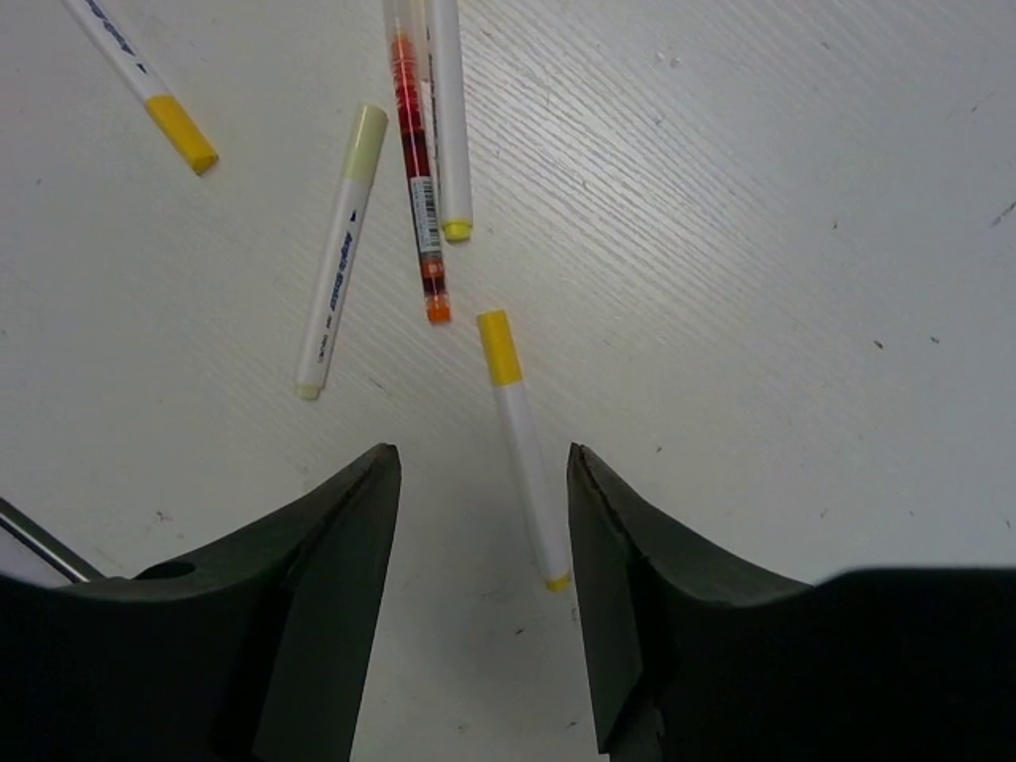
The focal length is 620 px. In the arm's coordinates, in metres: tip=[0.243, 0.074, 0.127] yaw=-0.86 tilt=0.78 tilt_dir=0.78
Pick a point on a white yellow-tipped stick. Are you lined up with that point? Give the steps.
White yellow-tipped stick: pixel (524, 446)
Where the gripper would land if it went straight down: (512, 402)
Offset right in the picture ~ 0.005 m
Offset up in the picture ~ -0.019 m
Picture right, in the arm's axes = (cos(yaw), sin(yaw)) = (cos(-0.86), sin(-0.86)) = (0.652, -0.758)
Picture up, in the arm's axes = (-sin(yaw), cos(yaw)) = (0.758, 0.652)
Move = offset right * picture right + offset up * picture up = 0.005 * (0.652, -0.758) + (-0.019) * (0.758, 0.652) = (-0.011, -0.016) m
Target = tip + move = (0.243, 0.074) + (-0.011, -0.016) = (0.232, 0.058) m
Length of the move = sqrt((-0.011)**2 + (-0.016)**2) = 0.019 m
Lined up (within 0.02 m)? 0.019 < 0.02, so yes
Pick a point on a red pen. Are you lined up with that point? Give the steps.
Red pen: pixel (418, 175)
Where the gripper would land if it went straight down: (512, 402)
Offset right in the picture ~ -0.038 m
Offset up in the picture ~ 0.092 m
Picture right, in the arm's axes = (cos(yaw), sin(yaw)) = (cos(-0.86), sin(-0.86)) = (0.652, -0.758)
Picture up, in the arm's axes = (-sin(yaw), cos(yaw)) = (0.758, 0.652)
Move = offset right * picture right + offset up * picture up = -0.038 * (0.652, -0.758) + 0.092 * (0.758, 0.652) = (0.045, 0.089) m
Target = tip + move = (0.243, 0.074) + (0.045, 0.089) = (0.288, 0.163) m
Length of the move = sqrt(0.045**2 + 0.089**2) = 0.100 m
Lined up (within 0.02 m)? 0.100 >= 0.02, so no
